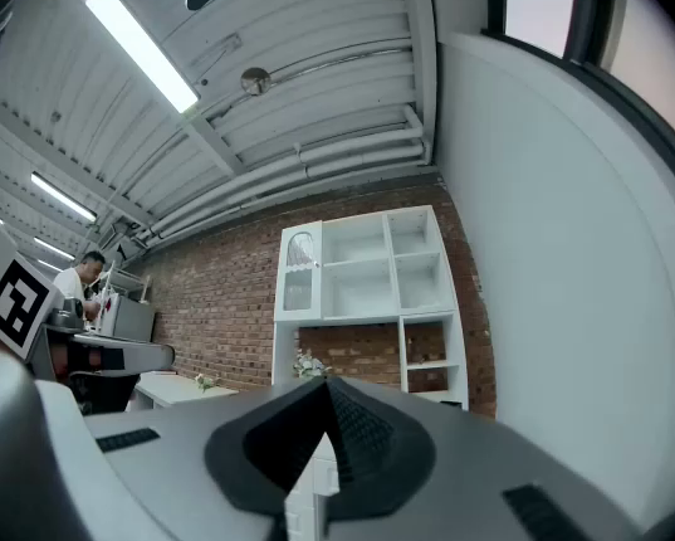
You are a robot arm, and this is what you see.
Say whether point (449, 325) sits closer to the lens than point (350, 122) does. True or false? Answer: true
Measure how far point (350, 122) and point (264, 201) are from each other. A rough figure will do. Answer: 1.1 m
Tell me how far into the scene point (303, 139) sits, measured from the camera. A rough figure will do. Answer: 1.6 m
